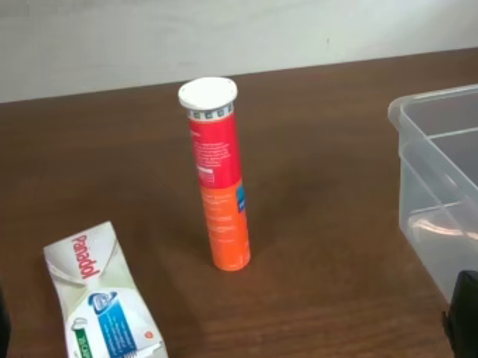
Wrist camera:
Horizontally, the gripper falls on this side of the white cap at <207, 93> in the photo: right
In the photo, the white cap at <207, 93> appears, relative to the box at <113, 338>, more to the right.
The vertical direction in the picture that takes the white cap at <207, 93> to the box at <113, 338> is down.
